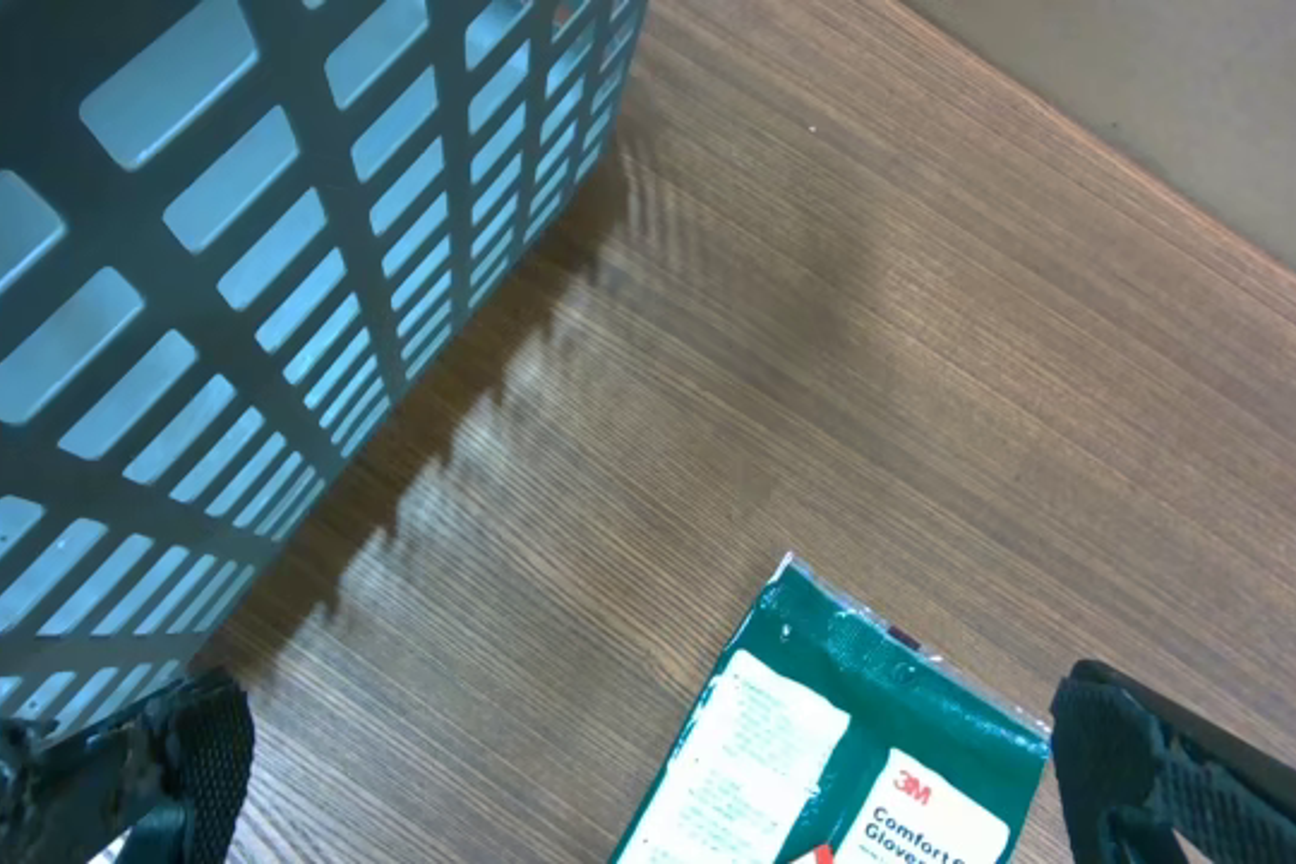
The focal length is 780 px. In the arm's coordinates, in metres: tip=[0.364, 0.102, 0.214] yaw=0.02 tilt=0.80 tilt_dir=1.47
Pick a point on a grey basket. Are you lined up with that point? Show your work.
Grey basket: pixel (226, 190)
Going straight down, the gripper lands at: (580, 703)
Error right in the picture ≈ -0.069 m
Error up in the picture ≈ 0.078 m
Picture right, in the arm's axes = (cos(yaw), sin(yaw)) = (cos(0.02), sin(0.02)) = (1.000, 0.020)
Picture up, in the arm's axes = (-sin(yaw), cos(yaw)) = (-0.020, 1.000)
Move = error right * picture right + error up * picture up = -0.069 * (1.000, 0.020) + 0.078 * (-0.020, 1.000) = (-0.071, 0.077) m
New position = tip + move = (0.364, 0.102) + (-0.071, 0.077) = (0.293, 0.179) m
Distance to move = sqrt((-0.071)^2 + 0.077^2) = 0.105 m
Lined up (within 0.02 m)? 0.105 >= 0.02, so no
